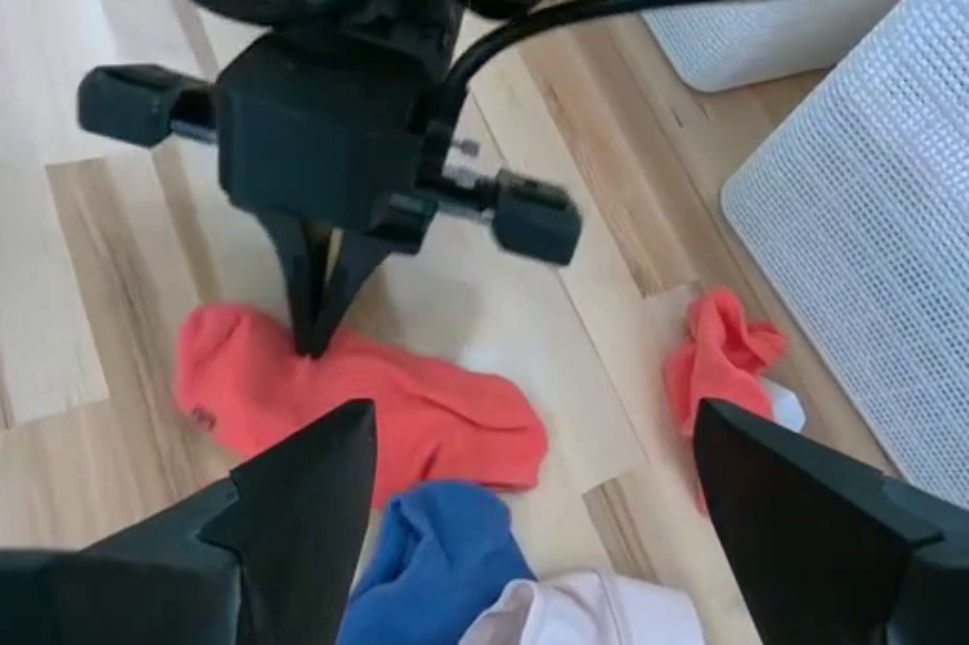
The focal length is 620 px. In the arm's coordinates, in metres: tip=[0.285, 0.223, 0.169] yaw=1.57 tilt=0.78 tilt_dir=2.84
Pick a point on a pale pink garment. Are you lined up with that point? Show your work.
Pale pink garment: at (590, 619)
Spot straight below the gripper: (393, 503)
Error right in the image ≈ 0.088 m
Error up in the image ≈ -0.044 m
Image right, in the arm's axes = (cos(yaw), sin(yaw)) = (cos(1.57), sin(1.57)) = (0.001, 1.000)
Image up, in the arm's axes = (-sin(yaw), cos(yaw)) = (-1.000, 0.001)
Move = error right * image right + error up * image up = 0.088 * (0.001, 1.000) + (-0.044) * (-1.000, 0.001) = (0.044, 0.088) m
Goal = tip + move = (0.285, 0.223) + (0.044, 0.088) = (0.329, 0.311) m
Length of the move = sqrt(0.044^2 + 0.088^2) = 0.098 m
Lined up (within 0.02 m)? 0.098 >= 0.02, so no
